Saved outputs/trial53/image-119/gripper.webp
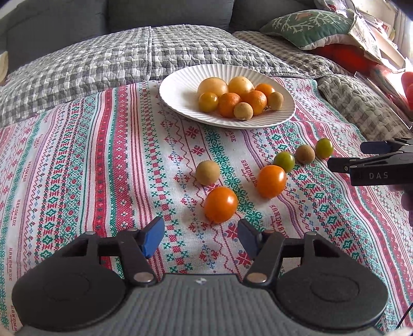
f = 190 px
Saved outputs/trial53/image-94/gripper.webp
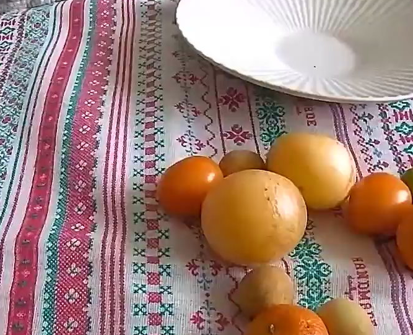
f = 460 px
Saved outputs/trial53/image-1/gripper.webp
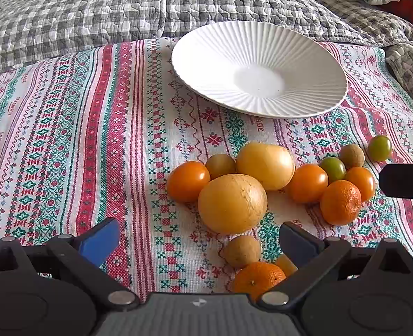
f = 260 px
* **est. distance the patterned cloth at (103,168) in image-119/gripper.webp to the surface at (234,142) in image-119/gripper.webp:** 16.9 cm
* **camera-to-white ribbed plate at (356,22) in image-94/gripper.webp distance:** 37.3 cm
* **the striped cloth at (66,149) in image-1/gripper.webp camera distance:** 24.4 cm
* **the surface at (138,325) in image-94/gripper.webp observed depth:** 20.3 cm
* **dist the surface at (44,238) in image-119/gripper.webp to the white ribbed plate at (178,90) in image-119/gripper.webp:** 28.2 cm
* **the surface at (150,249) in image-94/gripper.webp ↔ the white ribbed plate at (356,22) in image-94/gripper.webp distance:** 27.2 cm
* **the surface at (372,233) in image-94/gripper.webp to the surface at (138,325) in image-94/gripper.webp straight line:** 13.2 cm
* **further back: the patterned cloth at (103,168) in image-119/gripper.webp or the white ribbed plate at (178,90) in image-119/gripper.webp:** The white ribbed plate
